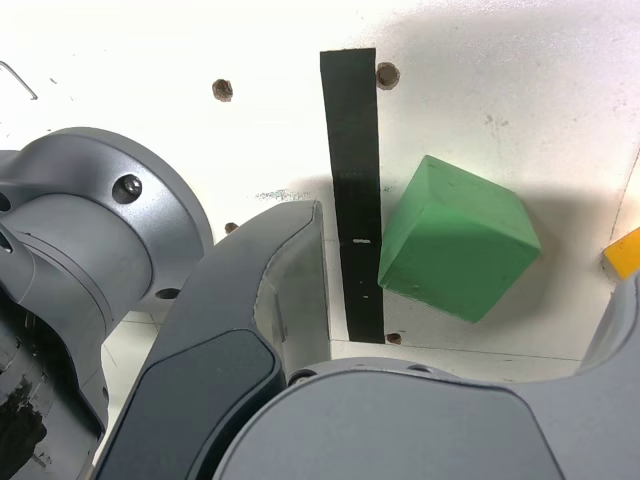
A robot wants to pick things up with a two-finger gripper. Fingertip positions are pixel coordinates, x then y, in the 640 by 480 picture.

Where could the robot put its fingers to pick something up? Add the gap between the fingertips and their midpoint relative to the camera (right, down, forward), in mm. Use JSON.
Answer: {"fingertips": [[353, 217], [551, 216]], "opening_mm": 75, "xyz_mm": [52, -9, 153]}

